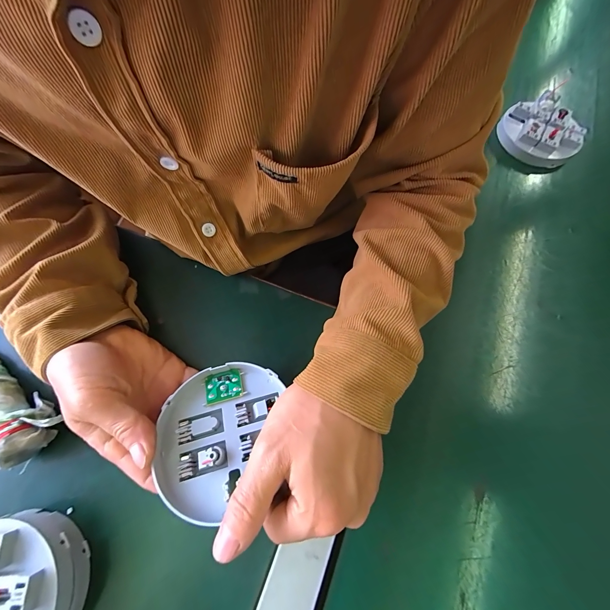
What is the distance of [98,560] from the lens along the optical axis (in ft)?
0.717

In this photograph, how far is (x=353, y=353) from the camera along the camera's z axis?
0.187 meters

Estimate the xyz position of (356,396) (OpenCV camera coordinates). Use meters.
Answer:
(0.033, 0.060, 0.180)

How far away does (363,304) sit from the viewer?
218 mm

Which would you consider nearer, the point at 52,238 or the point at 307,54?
the point at 307,54

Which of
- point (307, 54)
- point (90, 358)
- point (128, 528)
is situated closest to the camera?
point (307, 54)

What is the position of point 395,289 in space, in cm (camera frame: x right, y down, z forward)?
(6.4, -1.1, 19.7)

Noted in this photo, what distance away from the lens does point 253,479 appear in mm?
166

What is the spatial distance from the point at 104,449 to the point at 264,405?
119mm

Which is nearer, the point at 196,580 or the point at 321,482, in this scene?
the point at 321,482

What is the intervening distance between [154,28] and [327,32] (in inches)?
3.19

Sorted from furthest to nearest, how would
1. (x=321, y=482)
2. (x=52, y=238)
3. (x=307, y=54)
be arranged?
(x=52, y=238), (x=321, y=482), (x=307, y=54)

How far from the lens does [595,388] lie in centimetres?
62.5

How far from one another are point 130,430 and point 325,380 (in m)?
0.139

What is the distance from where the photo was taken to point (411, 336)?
19.6 centimetres

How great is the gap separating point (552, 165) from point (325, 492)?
0.473 m

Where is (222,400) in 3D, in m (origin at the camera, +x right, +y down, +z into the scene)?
(-0.067, 0.078, 0.225)

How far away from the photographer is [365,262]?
0.745 ft

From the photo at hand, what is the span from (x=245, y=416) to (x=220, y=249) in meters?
0.155

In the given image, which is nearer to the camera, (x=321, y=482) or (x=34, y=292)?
(x=321, y=482)

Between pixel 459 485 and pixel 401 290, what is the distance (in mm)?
798

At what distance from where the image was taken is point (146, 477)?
0.200m

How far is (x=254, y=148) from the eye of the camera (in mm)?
179
